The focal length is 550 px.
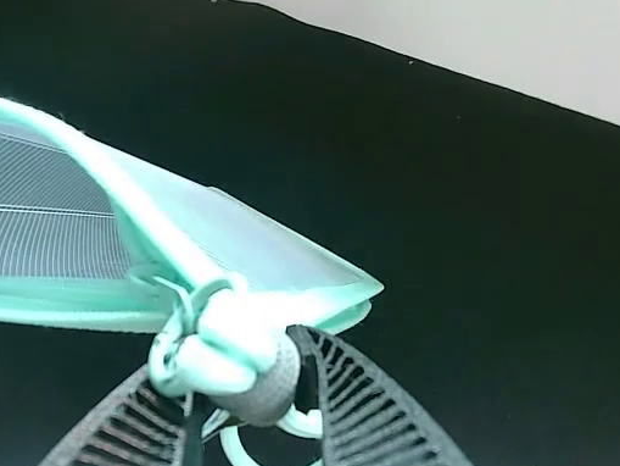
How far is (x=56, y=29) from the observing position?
52.6 centimetres

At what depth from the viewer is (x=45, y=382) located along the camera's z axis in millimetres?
325

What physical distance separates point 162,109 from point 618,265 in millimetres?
353

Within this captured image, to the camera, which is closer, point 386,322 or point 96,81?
point 386,322

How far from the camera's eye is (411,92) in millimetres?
448

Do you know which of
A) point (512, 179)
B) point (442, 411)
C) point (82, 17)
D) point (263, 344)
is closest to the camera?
point (263, 344)

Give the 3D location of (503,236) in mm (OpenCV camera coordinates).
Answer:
(127, 2, 371)

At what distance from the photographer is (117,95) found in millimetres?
471

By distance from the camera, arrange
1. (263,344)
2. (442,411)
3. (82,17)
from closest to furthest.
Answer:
(263,344)
(442,411)
(82,17)

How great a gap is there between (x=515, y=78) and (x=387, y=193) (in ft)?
0.42

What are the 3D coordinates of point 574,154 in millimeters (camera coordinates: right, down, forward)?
(186, -55, 404)

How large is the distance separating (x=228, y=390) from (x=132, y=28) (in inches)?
19.60

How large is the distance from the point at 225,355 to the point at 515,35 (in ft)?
1.18

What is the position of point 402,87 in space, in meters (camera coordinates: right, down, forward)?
(0.074, -0.117, 0.452)

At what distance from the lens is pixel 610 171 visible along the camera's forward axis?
394 mm

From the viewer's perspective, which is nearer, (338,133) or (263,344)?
(263,344)

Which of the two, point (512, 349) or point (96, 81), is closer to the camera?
point (512, 349)

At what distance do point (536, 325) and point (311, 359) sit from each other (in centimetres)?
26.2

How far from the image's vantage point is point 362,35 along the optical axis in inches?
17.64

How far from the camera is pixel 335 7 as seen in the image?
1.431ft

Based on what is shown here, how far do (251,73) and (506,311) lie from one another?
28.3 cm

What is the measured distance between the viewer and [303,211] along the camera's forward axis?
390mm

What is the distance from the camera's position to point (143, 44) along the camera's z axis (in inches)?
19.93
